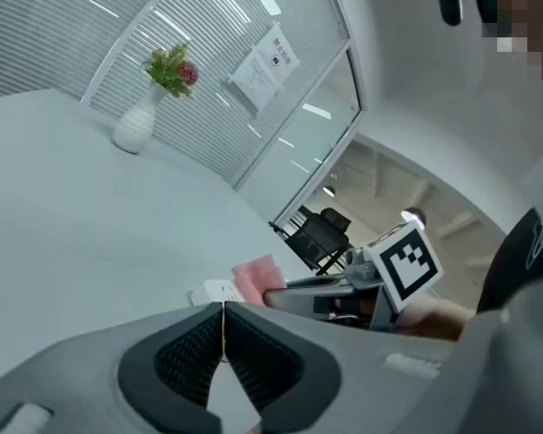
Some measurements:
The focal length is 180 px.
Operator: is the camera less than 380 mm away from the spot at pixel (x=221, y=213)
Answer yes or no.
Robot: No
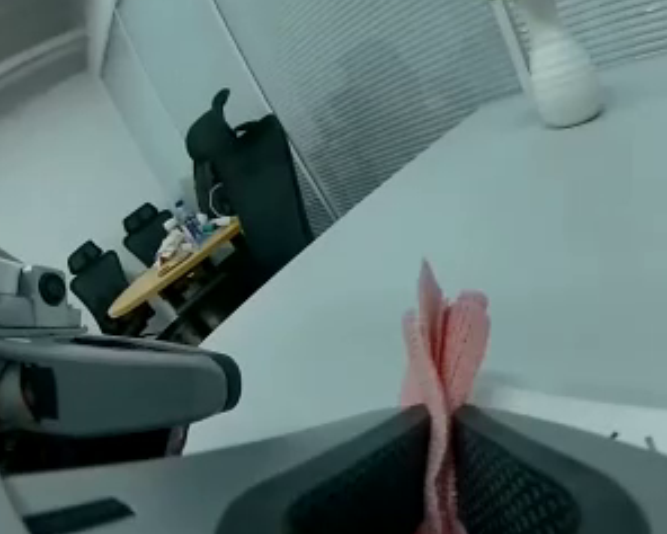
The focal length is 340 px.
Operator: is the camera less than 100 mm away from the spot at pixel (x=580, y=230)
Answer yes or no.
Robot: No
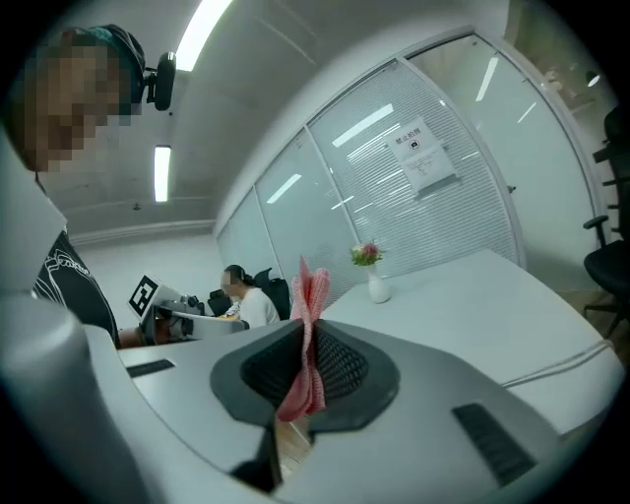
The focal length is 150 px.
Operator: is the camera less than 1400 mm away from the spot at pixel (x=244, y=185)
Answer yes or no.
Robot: No
